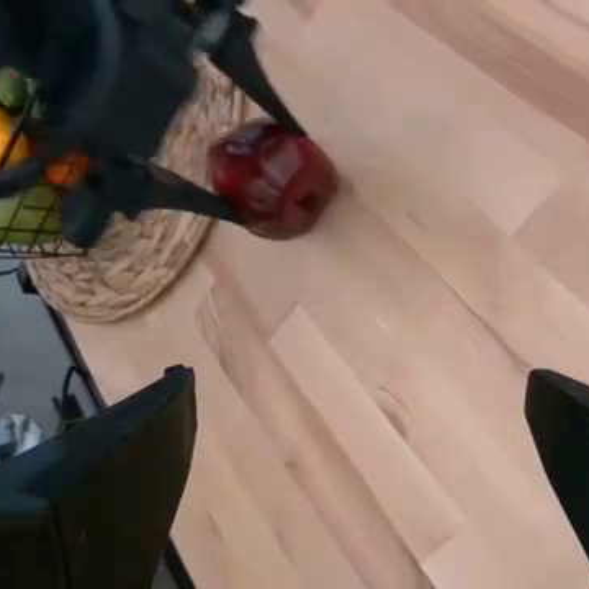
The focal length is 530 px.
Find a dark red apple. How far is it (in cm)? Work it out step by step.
Location: (275, 177)
Endpoints: (236, 131), (314, 224)
Size in pixels = sqrt((314 - 236)^2 + (224 - 131)^2) = 121 px
Physical size ≈ 7.6 cm
Distance from the camera = focal length * physical size / size in pixels = 530 * 7.6 / 121 = 33.3 cm
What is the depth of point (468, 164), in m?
0.337
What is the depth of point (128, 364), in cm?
52.3
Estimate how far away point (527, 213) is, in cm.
31.4
